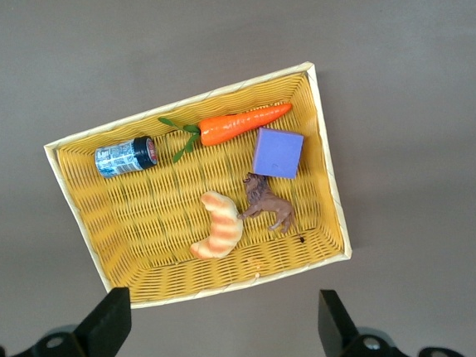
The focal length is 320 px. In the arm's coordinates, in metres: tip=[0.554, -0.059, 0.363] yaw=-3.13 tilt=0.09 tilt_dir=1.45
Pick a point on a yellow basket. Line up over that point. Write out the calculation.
Yellow basket: at (141, 219)
Where the gripper would land: (242, 171)
Offset right in the picture ≈ -0.170 m
Offset up in the picture ≈ -0.081 m
Picture right, in the arm's axes = (cos(yaw), sin(yaw)) = (cos(-3.13), sin(-3.13)) = (-1.000, -0.012)
Picture up, in the arm's axes = (-sin(yaw), cos(yaw)) = (0.012, -1.000)
Move = offset right · picture right + offset up · picture up = -0.170 · (-1.000, -0.012) + (-0.081) · (0.012, -1.000) = (0.169, 0.083) m
New position = tip + move = (0.554, -0.059) + (0.169, 0.083) = (0.723, 0.024) m
Distance to move = √(0.169² + 0.083²) = 0.188 m
Lined up already (within 0.02 m)? 0.188 ≥ 0.02, so no
